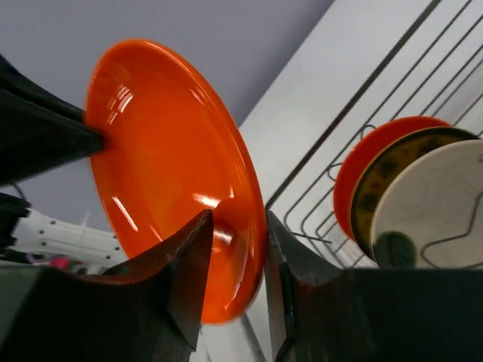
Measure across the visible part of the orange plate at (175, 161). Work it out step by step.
Real size ≈ 14.2 cm
Opposite edges: (116, 45), (236, 316)
Size in the image = √((236 - 116)² + (316 - 45)²) = 296 px
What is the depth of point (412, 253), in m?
0.27
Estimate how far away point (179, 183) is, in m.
0.17
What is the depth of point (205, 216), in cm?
13.2
